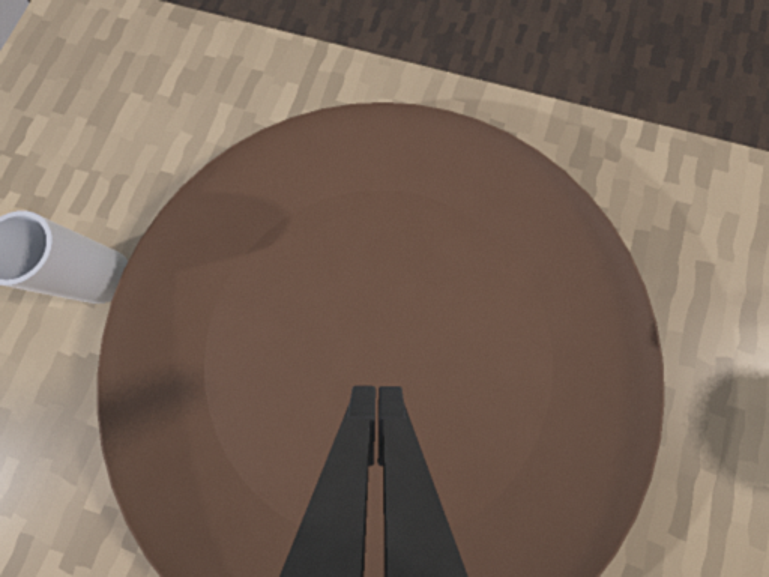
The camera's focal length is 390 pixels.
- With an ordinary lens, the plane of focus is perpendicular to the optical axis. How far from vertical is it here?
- Around 78 degrees
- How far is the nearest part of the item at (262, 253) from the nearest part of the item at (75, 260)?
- Around 12 mm
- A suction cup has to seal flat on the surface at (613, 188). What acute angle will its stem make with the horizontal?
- Around 90 degrees
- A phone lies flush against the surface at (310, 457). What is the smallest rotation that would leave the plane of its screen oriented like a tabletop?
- Around 0 degrees
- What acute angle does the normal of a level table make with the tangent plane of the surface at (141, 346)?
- Around 64 degrees
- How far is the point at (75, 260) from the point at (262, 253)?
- Around 82 mm
